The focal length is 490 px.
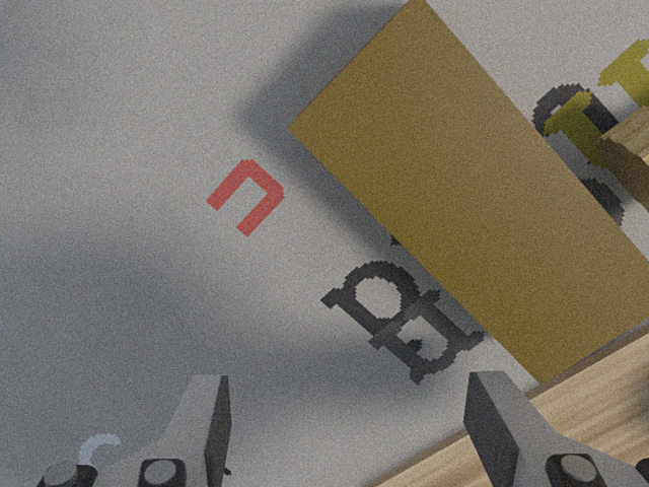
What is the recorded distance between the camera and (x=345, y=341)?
12.0 centimetres

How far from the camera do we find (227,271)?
11.5cm

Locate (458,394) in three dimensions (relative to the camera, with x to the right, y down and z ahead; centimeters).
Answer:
(3.3, 3.7, 12.4)

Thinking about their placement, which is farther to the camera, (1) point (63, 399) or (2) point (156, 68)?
(1) point (63, 399)

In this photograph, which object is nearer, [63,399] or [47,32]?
[47,32]

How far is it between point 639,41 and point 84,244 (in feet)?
0.400

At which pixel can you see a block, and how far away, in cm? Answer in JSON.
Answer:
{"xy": [479, 195], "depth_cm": 8.7}

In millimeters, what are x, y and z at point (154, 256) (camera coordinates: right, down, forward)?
(-40, 3, 114)

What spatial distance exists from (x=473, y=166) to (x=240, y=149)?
0.047 m

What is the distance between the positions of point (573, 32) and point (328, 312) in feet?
0.247

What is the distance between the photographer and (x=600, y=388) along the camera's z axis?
11.9 cm

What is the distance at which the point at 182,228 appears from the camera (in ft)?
0.364

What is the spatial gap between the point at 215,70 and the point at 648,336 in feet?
0.360

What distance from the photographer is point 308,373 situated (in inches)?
4.89

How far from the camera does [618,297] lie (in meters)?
0.093

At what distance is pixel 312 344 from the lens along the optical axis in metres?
0.121

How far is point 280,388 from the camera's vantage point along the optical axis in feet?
0.414
